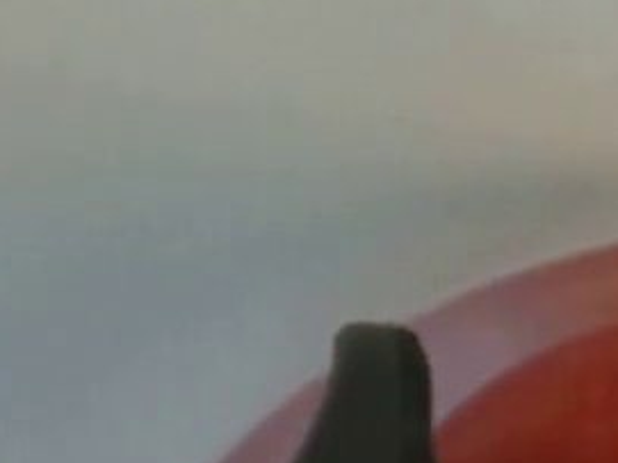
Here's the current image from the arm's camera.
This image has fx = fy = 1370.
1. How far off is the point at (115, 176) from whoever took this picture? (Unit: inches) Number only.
7.3
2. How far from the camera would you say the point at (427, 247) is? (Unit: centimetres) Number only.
17.9
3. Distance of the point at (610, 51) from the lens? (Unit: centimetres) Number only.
17.2
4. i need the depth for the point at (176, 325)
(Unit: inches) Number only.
7.4
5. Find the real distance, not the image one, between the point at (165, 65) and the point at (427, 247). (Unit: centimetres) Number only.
4.2
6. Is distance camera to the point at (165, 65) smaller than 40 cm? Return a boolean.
True
